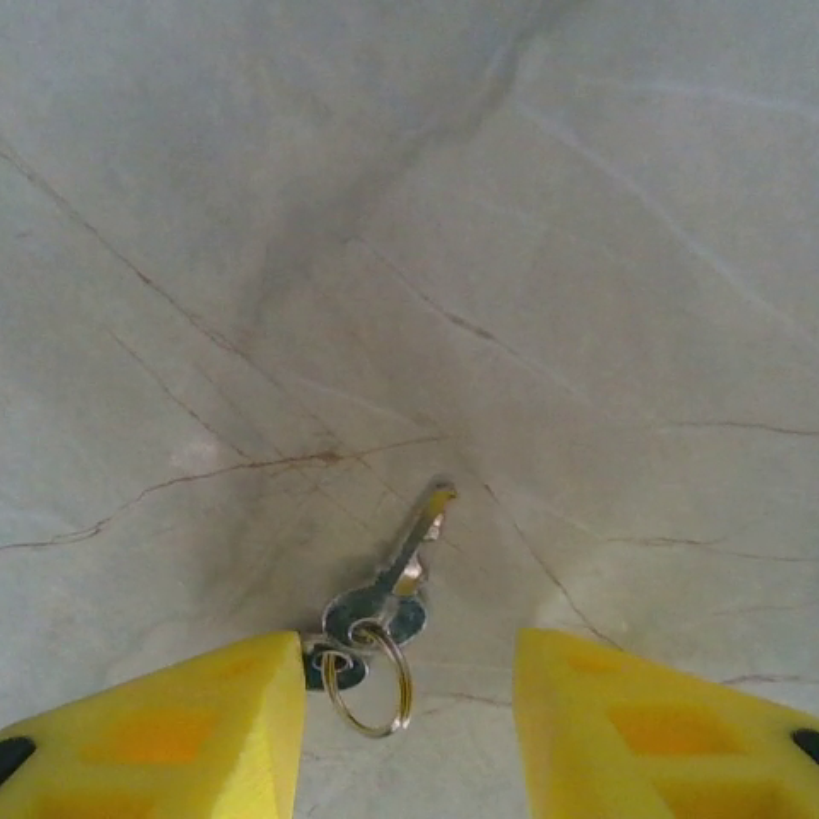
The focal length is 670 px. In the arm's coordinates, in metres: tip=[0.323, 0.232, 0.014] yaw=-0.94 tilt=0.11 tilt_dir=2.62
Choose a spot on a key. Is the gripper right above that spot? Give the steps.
Key: at (415, 555)
Going straight down, the gripper lands at: (406, 654)
Error right in the image ~ 0.001 m
Error up in the image ~ 0.018 m
Image right, in the arm's axes = (cos(yaw), sin(yaw)) = (cos(-0.94), sin(-0.94)) = (0.590, -0.808)
Image up, in the arm's axes = (-sin(yaw), cos(yaw)) = (0.808, 0.590)
Move = error right * image right + error up * image up = 0.001 * (0.590, -0.808) + 0.018 * (0.808, 0.590) = (0.015, 0.010) m
Goal = tip + move = (0.323, 0.232) + (0.015, 0.010) = (0.338, 0.242) m
Length of the move = sqrt(0.015**2 + 0.010**2) = 0.018 m
Lined up (within 0.02 m)? 0.018 < 0.02, so yes
